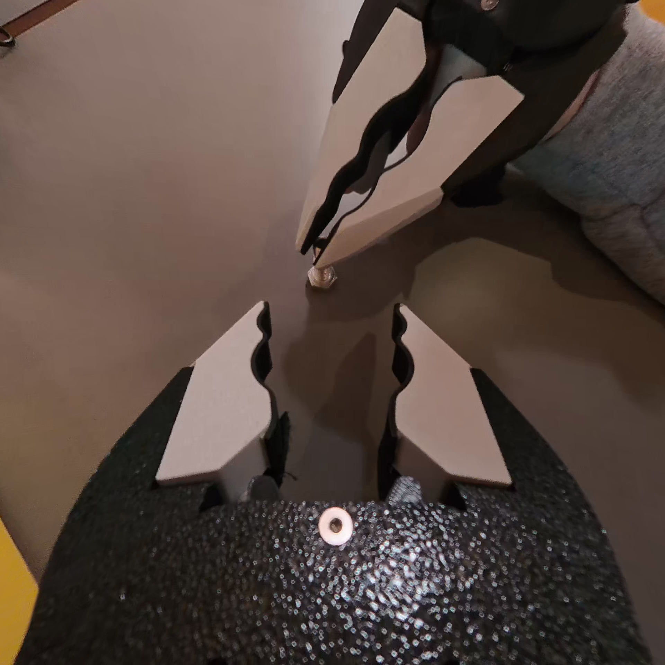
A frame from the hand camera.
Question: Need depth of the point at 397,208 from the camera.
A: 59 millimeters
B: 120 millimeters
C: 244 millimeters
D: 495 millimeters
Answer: B

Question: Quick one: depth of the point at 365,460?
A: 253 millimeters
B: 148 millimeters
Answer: B

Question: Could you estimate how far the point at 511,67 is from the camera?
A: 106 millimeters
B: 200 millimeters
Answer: A

